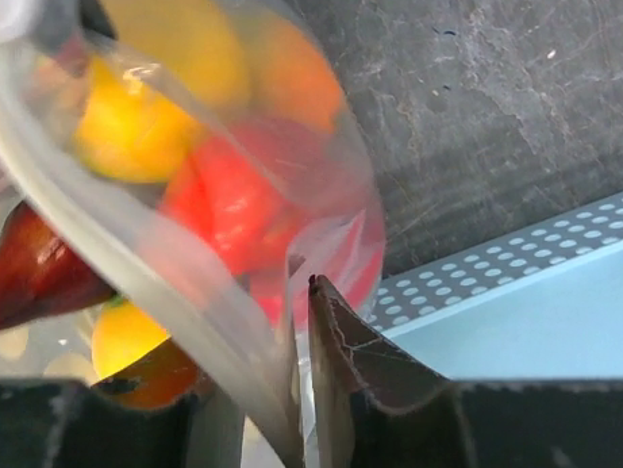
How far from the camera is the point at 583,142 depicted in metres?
0.342

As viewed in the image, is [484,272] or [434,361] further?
[434,361]

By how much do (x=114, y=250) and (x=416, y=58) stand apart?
275mm

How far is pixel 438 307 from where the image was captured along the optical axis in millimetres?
281

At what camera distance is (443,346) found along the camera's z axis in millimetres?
367

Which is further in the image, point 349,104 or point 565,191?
point 565,191

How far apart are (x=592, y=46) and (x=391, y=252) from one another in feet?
0.577

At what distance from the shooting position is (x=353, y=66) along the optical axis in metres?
0.314

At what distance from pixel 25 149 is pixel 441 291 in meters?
0.253

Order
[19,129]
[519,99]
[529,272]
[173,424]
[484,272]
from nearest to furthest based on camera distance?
[173,424], [19,129], [529,272], [484,272], [519,99]

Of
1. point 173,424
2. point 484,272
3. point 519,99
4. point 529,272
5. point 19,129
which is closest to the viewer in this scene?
point 173,424

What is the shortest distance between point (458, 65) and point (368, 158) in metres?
0.078

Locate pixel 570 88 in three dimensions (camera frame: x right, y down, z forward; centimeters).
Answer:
(16.1, -9.0, 33.2)

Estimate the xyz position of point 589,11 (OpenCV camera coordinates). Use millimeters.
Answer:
(168, -134, 321)

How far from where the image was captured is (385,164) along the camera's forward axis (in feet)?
1.088

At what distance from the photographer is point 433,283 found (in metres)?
0.312

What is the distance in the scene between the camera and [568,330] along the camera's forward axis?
0.375m

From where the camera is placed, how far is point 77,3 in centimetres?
9.3

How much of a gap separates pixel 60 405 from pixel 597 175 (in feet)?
1.236

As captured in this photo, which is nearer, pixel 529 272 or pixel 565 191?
pixel 529 272

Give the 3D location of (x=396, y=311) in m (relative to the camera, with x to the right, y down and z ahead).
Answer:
(0.046, 0.042, 0.293)

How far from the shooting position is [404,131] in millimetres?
328

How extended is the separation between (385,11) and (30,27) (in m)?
0.262
